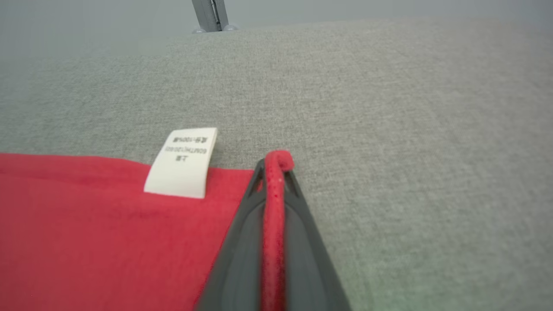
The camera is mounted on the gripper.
Query: Of the two, the surface at (242, 201) and the surface at (115, 163), which is closest to the camera? Reply in plain English.
Result: For the surface at (242, 201) versus the surface at (115, 163), closer to the camera is the surface at (242, 201).
Query: Camera-wise, the garment near (87, 225) or the surface at (104, 142), which is closer? Reply in plain English.
Result: Looking at the garment near (87, 225) and the surface at (104, 142), what sits nearer the lens is the garment near (87, 225).
Query: Where along the depth axis is the surface at (483, 171), counting from the camera? Reply in plain English.
Result: Seen from the camera, the surface at (483, 171) lies at a depth of 9.4 centimeters.
Query: Compare the depth of the surface at (239, 195) and the surface at (420, 63). Which is farther? Reply in plain English.
Result: Between the surface at (239, 195) and the surface at (420, 63), the one lying at greater depth is the surface at (420, 63).
Query: At what distance from the camera does the surface at (272, 189) appear? Reply in plain English.
Result: The distance from the camera to the surface at (272, 189) is 7.8 centimeters.
